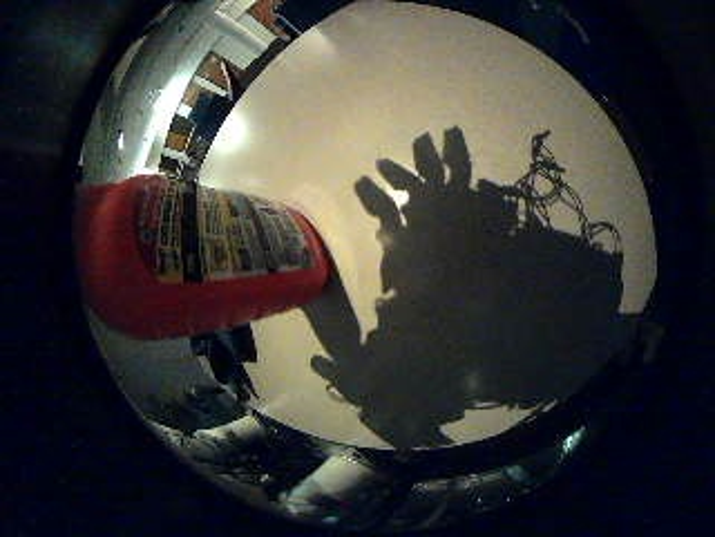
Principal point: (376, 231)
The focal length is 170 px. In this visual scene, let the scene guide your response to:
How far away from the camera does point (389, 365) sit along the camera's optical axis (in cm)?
9.9

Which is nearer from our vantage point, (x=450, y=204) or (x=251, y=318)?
(x=251, y=318)

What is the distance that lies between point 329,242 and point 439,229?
82mm

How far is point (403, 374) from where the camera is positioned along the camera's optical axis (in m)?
0.09

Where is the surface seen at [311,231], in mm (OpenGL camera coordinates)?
(-52, -4, -121)

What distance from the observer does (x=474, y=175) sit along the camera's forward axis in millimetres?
95

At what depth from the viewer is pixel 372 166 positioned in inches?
4.83

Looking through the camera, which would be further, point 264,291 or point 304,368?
point 304,368

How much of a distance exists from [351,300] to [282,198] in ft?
0.41

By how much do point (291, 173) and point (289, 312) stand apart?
140mm

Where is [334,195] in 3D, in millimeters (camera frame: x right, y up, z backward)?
(-38, 24, -133)

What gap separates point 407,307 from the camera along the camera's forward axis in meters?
0.10

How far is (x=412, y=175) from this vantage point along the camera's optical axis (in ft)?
0.36

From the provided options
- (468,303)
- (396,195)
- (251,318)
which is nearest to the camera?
(251,318)

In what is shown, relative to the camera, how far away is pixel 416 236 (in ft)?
0.34

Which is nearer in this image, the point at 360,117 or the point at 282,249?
the point at 282,249

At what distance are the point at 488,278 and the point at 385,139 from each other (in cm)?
12.0

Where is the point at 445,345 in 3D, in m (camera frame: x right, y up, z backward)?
(0.042, -0.077, -0.088)

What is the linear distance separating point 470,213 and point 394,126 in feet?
0.28

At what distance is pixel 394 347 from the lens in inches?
3.93

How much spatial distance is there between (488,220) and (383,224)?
6.7 cm

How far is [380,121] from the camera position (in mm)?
125

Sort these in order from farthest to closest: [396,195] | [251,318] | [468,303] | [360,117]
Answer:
1. [360,117]
2. [396,195]
3. [468,303]
4. [251,318]
